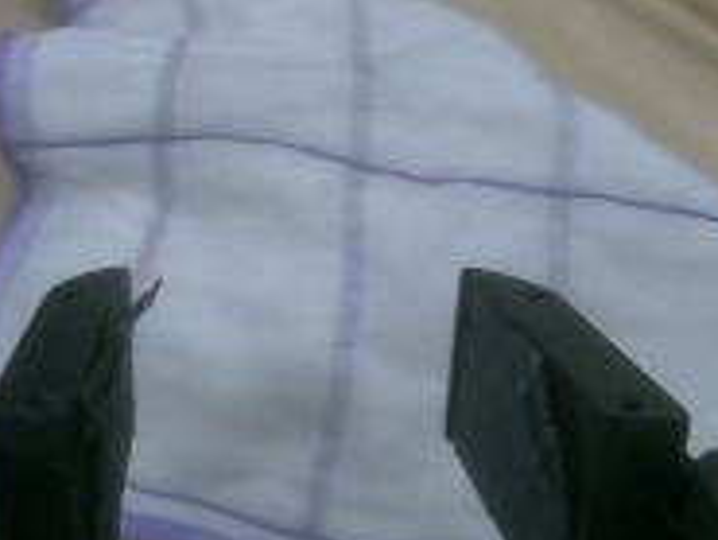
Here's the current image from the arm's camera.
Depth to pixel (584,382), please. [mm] Around 79 millimetres
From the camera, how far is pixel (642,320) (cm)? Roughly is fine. Around 20 centimetres
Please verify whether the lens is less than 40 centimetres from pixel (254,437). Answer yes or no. Yes
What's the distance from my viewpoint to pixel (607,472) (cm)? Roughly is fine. Around 7 centimetres
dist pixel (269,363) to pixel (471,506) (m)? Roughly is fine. Around 0.05 metres
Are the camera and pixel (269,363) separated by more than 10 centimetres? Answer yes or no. Yes
